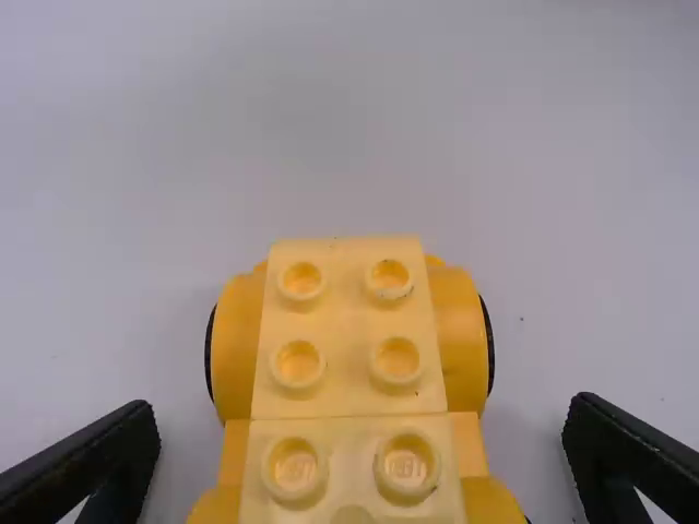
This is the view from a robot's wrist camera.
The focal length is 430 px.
| Cam view up-or-down from the gripper's centerline for the yellow car located at (350, 326) | up |
| the yellow car located at (350, 326) depth | 3.0 in |
